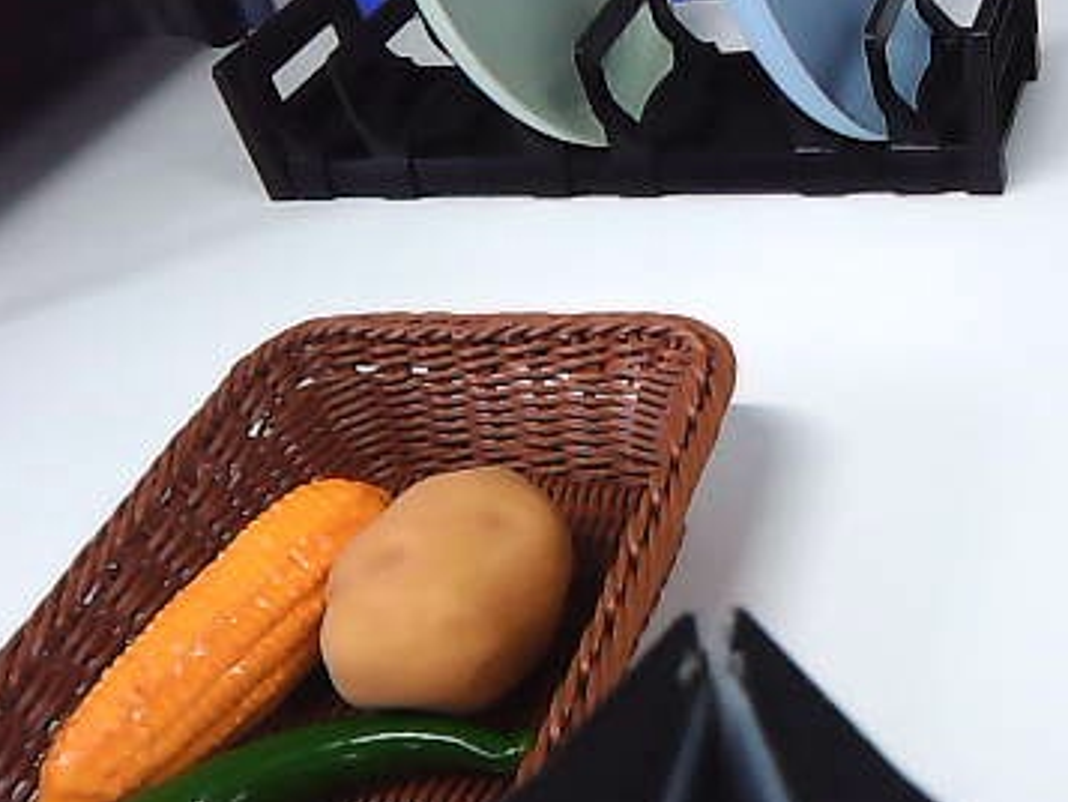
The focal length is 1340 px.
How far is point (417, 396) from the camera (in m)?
0.503
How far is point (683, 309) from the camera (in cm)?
58.7
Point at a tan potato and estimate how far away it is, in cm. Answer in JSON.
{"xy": [447, 588], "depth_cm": 38.1}
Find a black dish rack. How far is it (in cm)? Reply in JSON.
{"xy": [632, 163], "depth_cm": 65.8}
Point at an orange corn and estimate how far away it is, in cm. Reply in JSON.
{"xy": [216, 644], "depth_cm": 39.8}
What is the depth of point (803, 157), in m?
0.627
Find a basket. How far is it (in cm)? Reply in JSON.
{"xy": [519, 381], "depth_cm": 48.7}
